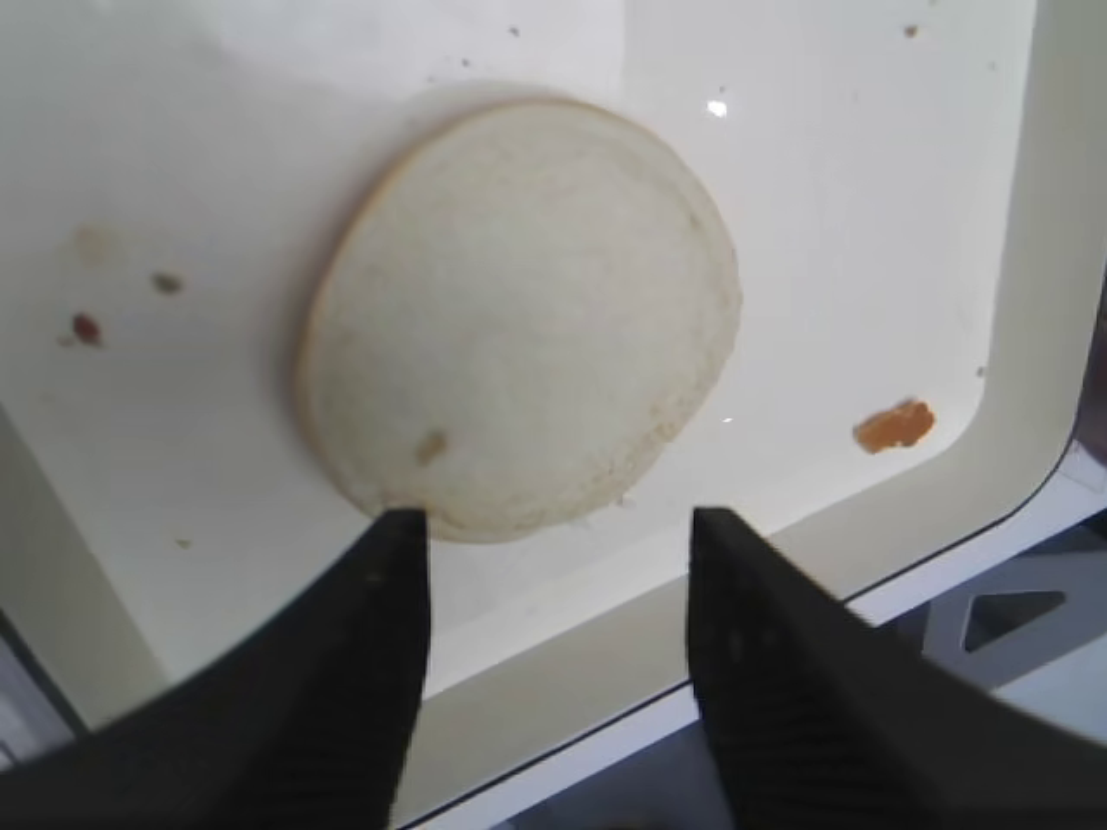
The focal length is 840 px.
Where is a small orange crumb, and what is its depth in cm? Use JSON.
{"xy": [895, 427], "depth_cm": 24.4}
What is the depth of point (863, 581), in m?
0.24
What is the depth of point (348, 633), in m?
0.08
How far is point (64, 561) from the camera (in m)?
0.16
